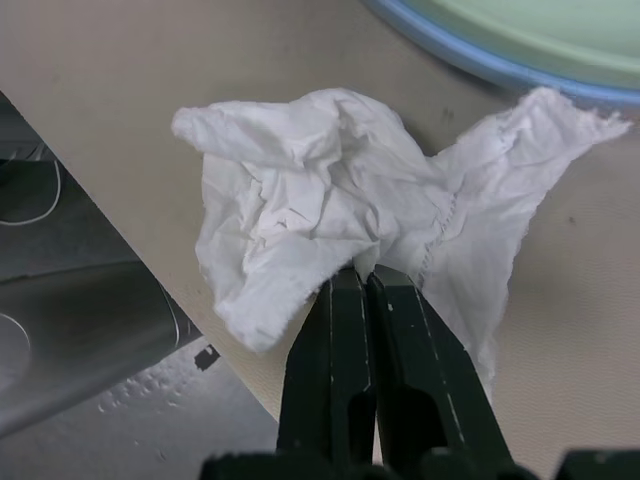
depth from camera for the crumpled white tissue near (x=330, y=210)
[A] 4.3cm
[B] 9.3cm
B
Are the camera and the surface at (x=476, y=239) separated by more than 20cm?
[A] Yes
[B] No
B
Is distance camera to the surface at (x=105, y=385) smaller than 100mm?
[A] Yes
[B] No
B
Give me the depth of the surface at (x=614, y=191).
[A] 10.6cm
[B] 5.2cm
A
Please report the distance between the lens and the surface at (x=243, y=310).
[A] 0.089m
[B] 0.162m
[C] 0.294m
A
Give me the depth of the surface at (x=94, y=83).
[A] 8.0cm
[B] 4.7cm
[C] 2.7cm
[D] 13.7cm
D
